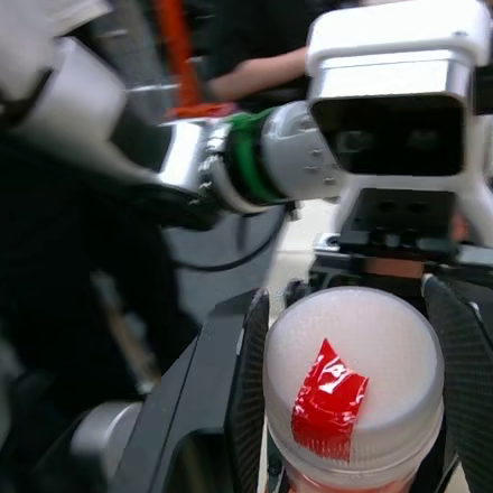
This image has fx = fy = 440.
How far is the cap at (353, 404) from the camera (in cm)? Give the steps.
Real span ≈ 4.2 cm
Opposite edges: (353, 287), (353, 486)
Span in the image = 486 − 287 = 199 px
Distance = focal length × real span / span in the image = 440 × 4.2 / 199 = 9.3 cm
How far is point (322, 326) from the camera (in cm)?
9.4
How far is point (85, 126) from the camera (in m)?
0.25
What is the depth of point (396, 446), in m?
0.08
